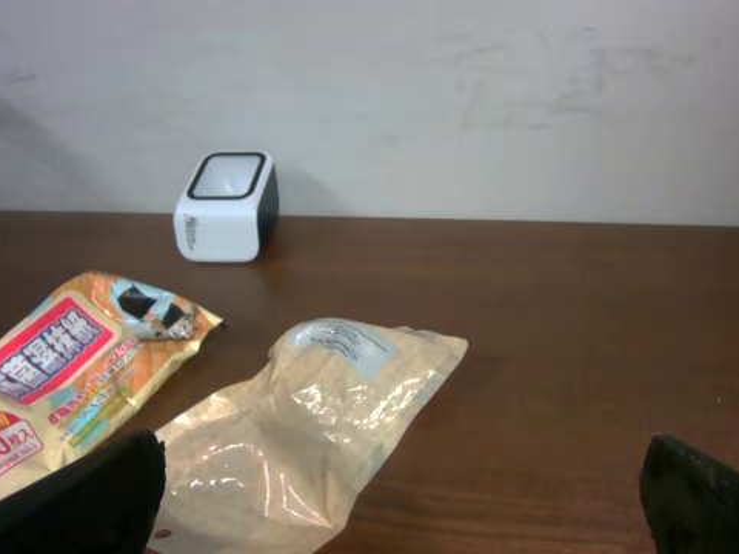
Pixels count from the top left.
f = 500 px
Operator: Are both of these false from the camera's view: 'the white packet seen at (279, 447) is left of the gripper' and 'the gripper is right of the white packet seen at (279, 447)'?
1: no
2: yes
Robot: 1
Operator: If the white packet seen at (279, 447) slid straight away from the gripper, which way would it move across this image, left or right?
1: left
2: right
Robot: 1
